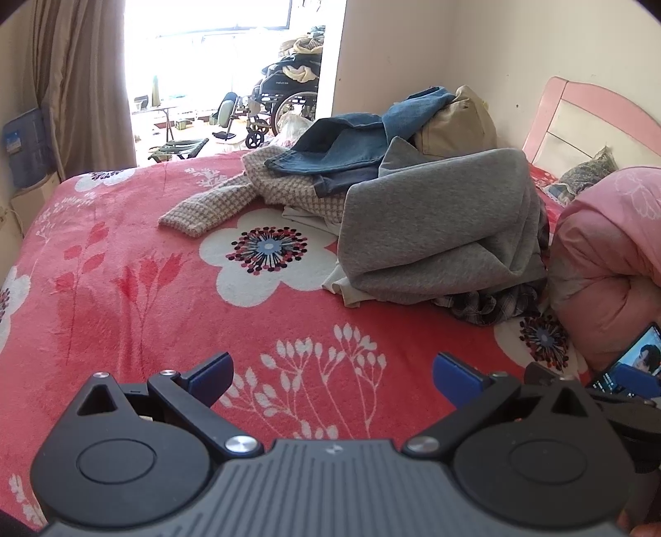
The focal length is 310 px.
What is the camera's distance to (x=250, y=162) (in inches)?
21.95

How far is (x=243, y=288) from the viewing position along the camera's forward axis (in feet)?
1.347

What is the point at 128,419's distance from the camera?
5.7 cm

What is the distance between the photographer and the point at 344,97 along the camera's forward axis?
5.429 feet

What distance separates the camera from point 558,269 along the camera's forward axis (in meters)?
0.403

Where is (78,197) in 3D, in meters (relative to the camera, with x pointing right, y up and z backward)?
(-0.611, 0.197, -0.539)

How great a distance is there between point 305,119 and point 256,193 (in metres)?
1.617

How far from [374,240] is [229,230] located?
0.863ft

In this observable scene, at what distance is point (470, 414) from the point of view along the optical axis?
2.61 inches

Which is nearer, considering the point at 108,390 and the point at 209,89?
the point at 108,390

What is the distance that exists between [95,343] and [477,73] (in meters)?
2.122

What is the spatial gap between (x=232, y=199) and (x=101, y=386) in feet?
1.681

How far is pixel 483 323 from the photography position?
1.325 ft

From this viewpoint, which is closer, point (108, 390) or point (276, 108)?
point (108, 390)

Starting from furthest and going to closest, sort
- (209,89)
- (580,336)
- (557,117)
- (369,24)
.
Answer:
(209,89)
(369,24)
(557,117)
(580,336)

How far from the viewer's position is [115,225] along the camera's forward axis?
488 millimetres

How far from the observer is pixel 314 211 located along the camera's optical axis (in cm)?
53.1

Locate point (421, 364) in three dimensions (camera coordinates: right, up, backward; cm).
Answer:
(10.3, -10.0, -34.6)

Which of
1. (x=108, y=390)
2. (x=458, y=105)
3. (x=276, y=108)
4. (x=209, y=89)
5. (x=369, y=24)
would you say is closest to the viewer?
(x=108, y=390)

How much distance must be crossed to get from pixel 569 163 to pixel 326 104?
4.669ft

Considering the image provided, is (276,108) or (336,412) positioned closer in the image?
(336,412)

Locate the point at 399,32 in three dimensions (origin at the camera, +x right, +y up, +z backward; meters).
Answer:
(0.411, 1.537, -1.448)

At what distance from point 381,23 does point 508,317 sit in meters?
1.871
